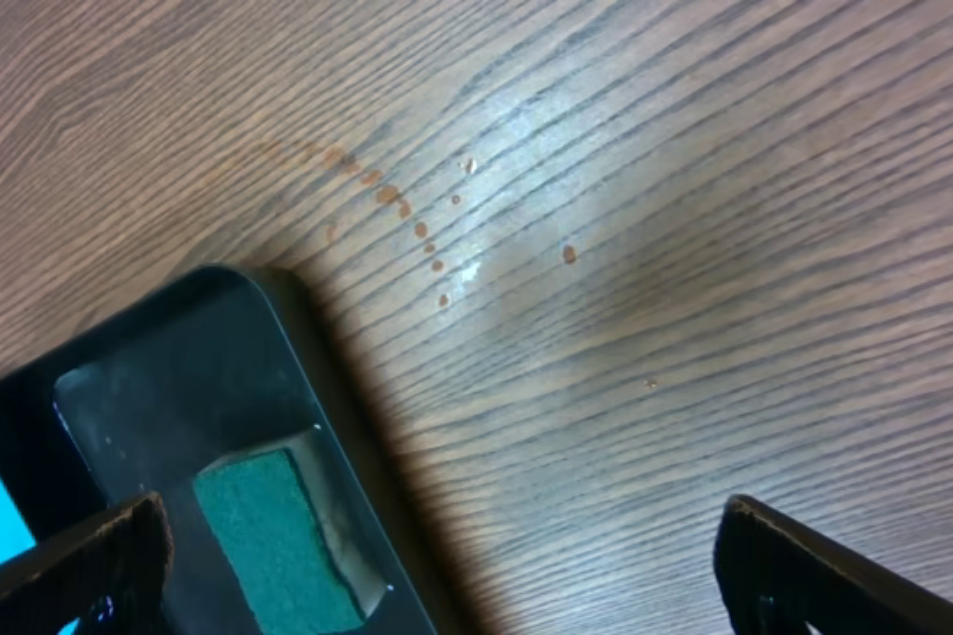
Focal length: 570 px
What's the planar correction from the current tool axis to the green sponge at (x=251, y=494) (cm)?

8.6 to the left, then 11.1 down

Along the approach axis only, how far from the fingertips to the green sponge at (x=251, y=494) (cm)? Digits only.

12.9

